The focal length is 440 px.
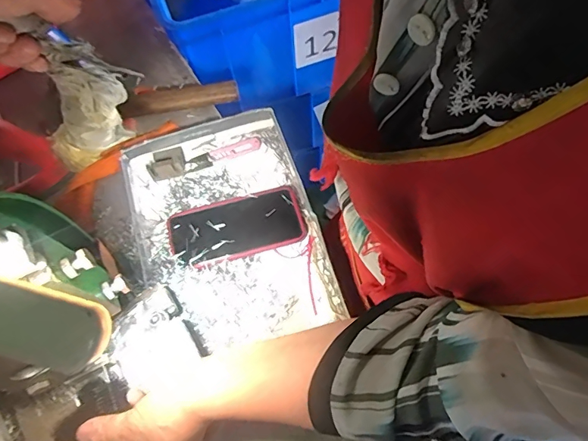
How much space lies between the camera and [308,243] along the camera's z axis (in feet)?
1.824

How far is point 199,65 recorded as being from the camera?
0.721m

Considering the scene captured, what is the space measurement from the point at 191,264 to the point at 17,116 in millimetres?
319

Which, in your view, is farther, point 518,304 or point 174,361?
point 174,361

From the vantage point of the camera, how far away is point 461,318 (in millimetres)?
229

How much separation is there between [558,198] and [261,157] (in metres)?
0.500

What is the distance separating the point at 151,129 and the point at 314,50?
335 millimetres

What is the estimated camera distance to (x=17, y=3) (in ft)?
1.005

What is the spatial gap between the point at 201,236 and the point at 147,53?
35.7 cm

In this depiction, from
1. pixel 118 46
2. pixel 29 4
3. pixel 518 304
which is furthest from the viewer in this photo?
pixel 118 46

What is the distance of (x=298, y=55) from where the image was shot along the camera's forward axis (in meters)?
0.790

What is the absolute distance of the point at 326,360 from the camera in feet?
0.942

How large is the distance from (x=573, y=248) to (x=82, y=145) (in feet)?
1.444

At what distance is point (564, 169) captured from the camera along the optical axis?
13.2cm

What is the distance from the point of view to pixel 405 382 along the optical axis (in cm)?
24.8

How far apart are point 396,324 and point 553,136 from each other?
0.169 metres

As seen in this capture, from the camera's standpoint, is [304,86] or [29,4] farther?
[304,86]

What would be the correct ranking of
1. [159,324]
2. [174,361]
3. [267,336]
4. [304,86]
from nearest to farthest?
[174,361]
[159,324]
[267,336]
[304,86]

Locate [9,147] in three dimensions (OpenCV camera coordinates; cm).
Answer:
(-25.9, -6.7, 42.5)

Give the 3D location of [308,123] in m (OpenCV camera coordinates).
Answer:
(0.036, -0.228, 1.039)

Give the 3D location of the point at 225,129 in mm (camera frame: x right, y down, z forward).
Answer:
(-94, -125, 620)

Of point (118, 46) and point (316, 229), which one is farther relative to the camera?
point (118, 46)

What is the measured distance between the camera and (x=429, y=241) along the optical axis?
0.676ft
